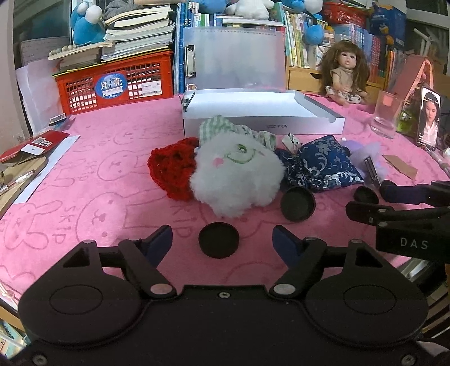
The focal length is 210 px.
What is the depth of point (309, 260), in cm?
7.6
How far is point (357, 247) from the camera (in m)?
0.08
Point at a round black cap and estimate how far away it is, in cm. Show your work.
Pixel: (219, 238)
Edge pixels: (198, 240), (238, 240)
Size in pixels = 238 − 198 = 40 px
Real size ≈ 3.3 cm
Distance = focal length × real size ÷ size in pixels = 210 × 3.3 ÷ 40 = 17.3 cm
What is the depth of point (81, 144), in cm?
32.6
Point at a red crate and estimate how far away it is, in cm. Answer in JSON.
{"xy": [77, 85], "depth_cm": 47.9}
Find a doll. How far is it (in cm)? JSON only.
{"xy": [344, 67], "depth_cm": 54.4}
